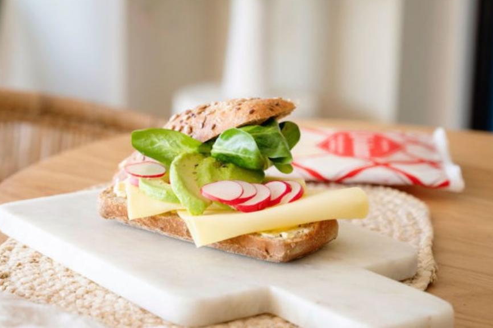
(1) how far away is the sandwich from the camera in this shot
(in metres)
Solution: 0.658 m
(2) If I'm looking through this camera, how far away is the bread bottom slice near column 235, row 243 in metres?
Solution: 0.651 m
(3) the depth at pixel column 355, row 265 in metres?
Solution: 0.644 m
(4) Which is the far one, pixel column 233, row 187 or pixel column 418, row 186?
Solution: Pixel column 418, row 186
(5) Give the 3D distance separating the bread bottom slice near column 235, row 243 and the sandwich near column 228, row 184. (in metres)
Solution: 0.031 m
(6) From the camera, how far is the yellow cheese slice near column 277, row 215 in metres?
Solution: 0.647 m
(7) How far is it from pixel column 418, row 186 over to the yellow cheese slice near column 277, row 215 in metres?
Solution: 0.212 m
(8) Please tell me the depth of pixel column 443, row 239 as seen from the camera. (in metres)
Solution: 0.727 m
